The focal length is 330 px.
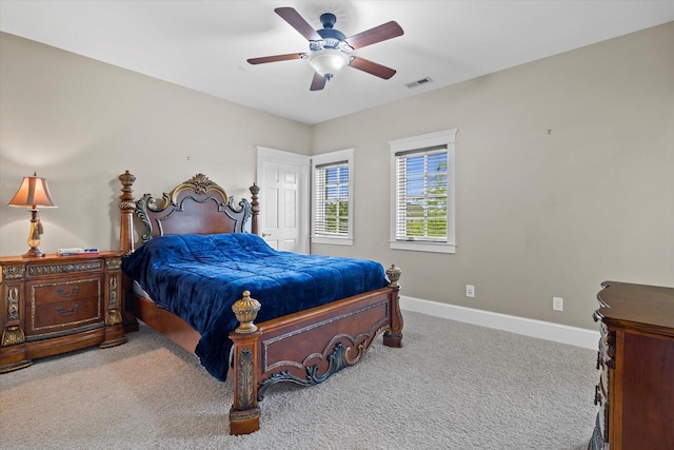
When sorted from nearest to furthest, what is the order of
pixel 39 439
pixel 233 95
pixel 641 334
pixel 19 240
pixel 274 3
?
pixel 641 334, pixel 39 439, pixel 274 3, pixel 19 240, pixel 233 95

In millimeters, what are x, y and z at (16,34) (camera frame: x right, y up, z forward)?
(-2821, 1677, 2889)

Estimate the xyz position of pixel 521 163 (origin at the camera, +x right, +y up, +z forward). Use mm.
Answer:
(1938, 641, 3443)

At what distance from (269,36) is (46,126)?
2.25 meters

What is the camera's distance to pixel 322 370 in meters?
2.32

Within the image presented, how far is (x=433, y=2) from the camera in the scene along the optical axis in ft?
8.01

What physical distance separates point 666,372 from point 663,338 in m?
0.11

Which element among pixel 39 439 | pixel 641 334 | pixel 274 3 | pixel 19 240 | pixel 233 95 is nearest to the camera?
pixel 641 334

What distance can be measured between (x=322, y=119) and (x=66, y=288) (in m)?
3.92

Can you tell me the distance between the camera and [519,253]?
136 inches

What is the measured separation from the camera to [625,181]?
9.45 ft

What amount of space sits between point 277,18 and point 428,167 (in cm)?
244

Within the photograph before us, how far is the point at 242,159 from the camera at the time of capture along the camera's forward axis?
15.1 ft

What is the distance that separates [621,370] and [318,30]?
284 centimetres

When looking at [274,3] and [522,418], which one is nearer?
[522,418]

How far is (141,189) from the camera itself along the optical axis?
368 cm

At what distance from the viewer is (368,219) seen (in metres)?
4.79

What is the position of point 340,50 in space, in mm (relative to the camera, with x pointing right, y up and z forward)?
(28, 1343, 2523)

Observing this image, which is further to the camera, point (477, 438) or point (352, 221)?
point (352, 221)

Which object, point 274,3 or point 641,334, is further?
point 274,3

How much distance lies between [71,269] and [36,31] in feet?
6.80

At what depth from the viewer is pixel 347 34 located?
9.36 feet

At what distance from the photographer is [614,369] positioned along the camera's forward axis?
1101 millimetres
